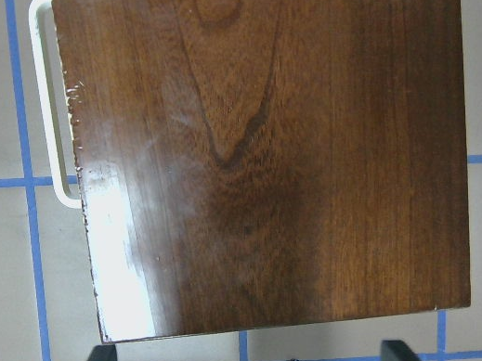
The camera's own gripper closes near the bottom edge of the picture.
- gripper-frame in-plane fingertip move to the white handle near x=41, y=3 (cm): left: 14, up: 19
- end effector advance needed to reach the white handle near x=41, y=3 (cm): 19
